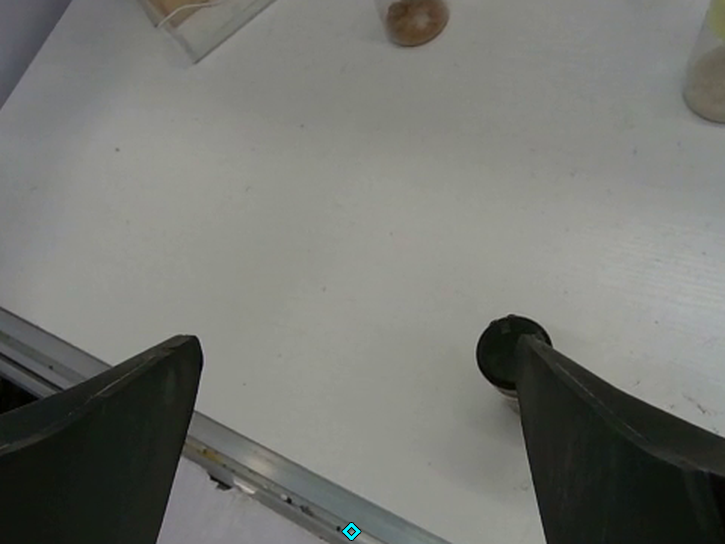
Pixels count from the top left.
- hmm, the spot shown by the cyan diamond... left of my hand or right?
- The answer is left.
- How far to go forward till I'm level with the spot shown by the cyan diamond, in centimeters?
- 4.5 cm along the approach axis.
